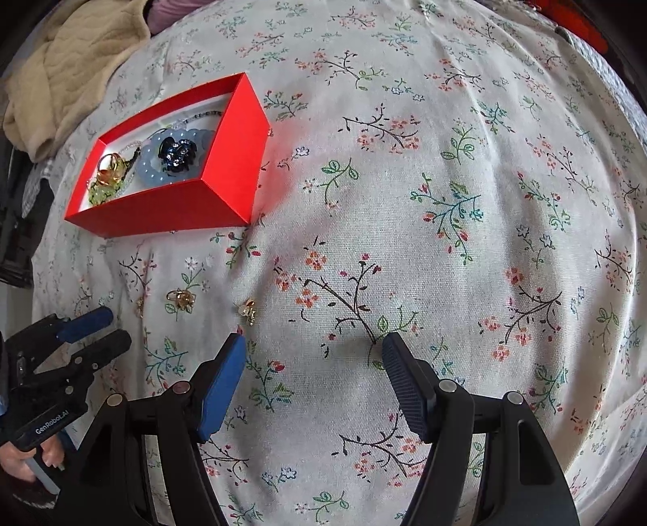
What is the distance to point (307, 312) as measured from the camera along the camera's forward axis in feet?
0.424

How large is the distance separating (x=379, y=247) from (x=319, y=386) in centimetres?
8.0

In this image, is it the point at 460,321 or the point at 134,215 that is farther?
the point at 134,215

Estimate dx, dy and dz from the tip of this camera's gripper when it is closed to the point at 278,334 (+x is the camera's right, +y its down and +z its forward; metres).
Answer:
(-0.022, -0.004, 0.002)

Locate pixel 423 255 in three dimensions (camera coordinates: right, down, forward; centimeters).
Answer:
(5.7, -1.0, 12.3)

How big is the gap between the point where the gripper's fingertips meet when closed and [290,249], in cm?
5.3

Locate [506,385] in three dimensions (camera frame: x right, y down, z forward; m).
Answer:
(0.105, 0.062, 0.096)

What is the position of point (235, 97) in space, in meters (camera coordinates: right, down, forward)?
(-0.048, -0.104, 0.115)

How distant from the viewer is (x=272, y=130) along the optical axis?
0.164 meters

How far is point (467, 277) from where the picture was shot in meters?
0.116

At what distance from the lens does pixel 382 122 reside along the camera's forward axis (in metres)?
0.146

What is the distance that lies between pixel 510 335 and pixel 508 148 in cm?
12.8

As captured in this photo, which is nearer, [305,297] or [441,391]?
[441,391]

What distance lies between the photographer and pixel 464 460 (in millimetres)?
40

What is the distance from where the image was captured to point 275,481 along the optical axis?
0.109 meters

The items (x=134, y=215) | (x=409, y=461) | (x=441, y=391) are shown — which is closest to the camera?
(x=441, y=391)

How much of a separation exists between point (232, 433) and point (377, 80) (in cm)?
27.8

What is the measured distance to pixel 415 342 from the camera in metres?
0.116

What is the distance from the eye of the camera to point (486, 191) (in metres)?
0.121

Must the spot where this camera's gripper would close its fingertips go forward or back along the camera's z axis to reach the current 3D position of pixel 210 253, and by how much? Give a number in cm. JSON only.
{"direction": "forward", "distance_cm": 2.4}

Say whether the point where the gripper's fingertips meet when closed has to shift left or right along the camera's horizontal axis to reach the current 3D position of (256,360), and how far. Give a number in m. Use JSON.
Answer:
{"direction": "left", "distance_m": 0.035}

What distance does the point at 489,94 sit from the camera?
5.06 inches

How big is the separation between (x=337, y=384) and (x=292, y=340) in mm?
33

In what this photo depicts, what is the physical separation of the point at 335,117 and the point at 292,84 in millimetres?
66

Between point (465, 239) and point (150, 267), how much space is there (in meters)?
0.213

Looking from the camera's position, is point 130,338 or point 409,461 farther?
point 130,338

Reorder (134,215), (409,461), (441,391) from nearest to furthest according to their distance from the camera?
(441,391)
(409,461)
(134,215)
